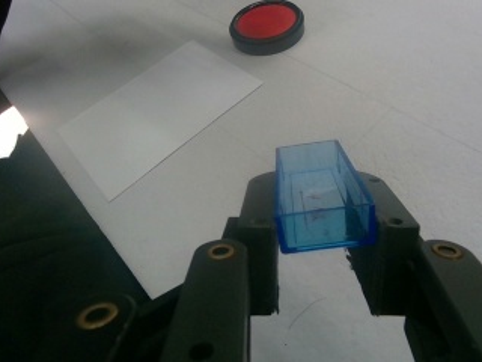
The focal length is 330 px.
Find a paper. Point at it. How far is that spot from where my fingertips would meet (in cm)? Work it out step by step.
Where the fingertips would meet: at (310, 199), depth ≈ 11.2 cm
Paper: at (137, 125), depth ≈ 26.4 cm
Ahead = object depth − fingertip depth = 26.4 − 11.2 = 15.2 cm
Right of the fingertips ≈ -12.7 cm
Down from the fingertips ≈ -5.1 cm
Straight-line distance = √(ahead² + right² + down²) = √(15.2² + (-12.7)² + (-5.1)²) = 20.5 cm
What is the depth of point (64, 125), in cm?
27.7
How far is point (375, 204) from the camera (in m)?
0.084
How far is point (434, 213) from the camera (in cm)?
18.7
